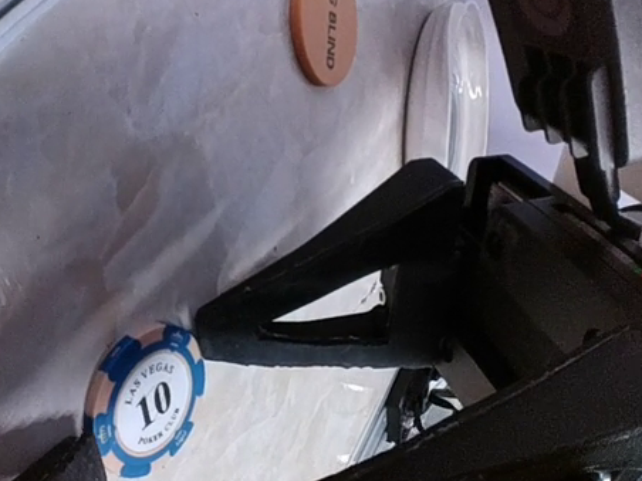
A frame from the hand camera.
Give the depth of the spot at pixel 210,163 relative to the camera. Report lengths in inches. 4.8 inches, roughly.
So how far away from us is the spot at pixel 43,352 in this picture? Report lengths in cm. That's 8.3 centimetres.
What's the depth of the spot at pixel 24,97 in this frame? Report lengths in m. It's 0.071 metres away.
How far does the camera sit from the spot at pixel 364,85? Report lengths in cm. It's roughly 21.0 centimetres from the lens.
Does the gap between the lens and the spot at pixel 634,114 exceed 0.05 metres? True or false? True.
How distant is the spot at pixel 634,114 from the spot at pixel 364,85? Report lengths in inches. That's roughly 5.9 inches.
